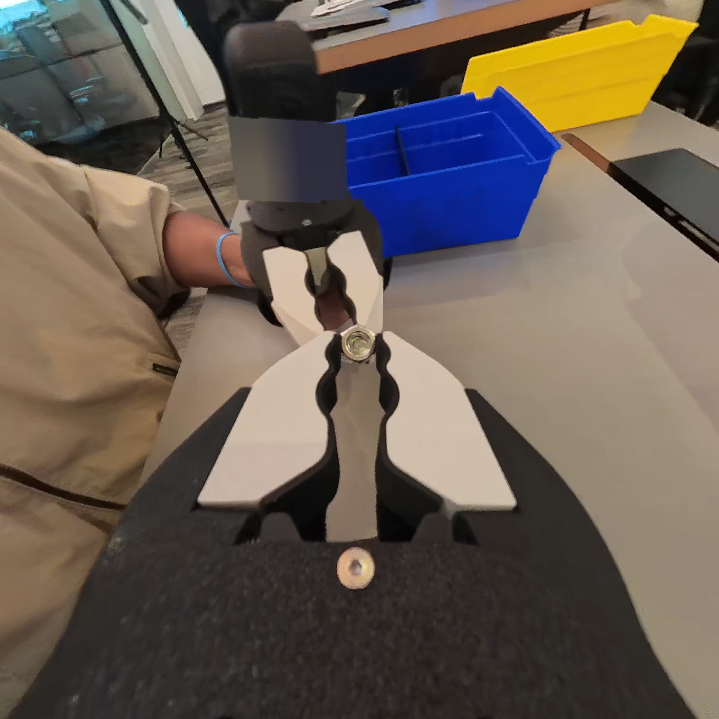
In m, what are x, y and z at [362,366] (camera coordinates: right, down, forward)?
(0.003, 0.007, 0.306)

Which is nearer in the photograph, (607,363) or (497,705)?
(497,705)

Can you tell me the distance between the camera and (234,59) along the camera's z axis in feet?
0.469

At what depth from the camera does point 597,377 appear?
25.7 centimetres

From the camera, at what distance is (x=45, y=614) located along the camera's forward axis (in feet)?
0.716

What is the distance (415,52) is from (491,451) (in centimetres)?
78.1

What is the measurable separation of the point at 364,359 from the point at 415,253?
302 mm

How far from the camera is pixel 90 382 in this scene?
30.5 cm

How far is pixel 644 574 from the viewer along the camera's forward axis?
0.181 meters

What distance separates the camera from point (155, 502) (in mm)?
63

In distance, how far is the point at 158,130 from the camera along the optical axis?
3.488m

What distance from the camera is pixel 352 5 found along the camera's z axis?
0.740 metres

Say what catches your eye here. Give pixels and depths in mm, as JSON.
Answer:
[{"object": "nut", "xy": [358, 346], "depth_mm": 140}, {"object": "blue divided bin", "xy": [447, 194], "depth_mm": 324}, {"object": "yellow bin", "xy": [576, 66], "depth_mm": 446}]

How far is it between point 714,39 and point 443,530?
5.072 ft

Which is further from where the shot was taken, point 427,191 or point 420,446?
point 427,191

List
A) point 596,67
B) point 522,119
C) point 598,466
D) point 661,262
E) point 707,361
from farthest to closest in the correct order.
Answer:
point 596,67 → point 522,119 → point 661,262 → point 707,361 → point 598,466

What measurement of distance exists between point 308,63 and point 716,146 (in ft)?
1.989

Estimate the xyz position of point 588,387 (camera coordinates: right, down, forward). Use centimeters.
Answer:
(19.2, 2.4, 25.3)
